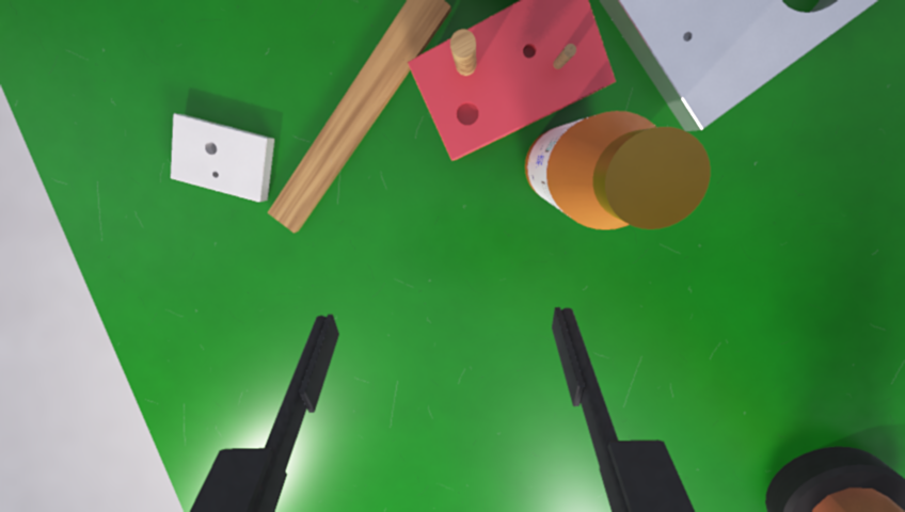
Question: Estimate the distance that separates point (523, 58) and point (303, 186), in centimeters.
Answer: 15.7 centimeters

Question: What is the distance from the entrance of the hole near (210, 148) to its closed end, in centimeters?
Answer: 0.7 centimeters

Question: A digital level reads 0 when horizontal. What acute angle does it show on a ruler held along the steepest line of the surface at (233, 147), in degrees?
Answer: 0°

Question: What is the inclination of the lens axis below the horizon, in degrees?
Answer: 74°

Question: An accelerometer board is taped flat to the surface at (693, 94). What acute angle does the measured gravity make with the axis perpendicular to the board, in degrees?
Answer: 0°

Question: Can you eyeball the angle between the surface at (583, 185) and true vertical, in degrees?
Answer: 21°

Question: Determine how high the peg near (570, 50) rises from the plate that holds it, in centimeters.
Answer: 2.5 centimeters

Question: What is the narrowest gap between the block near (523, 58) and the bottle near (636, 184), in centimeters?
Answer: 0.9 centimeters

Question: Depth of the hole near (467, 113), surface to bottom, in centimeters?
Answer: 0.4 centimeters

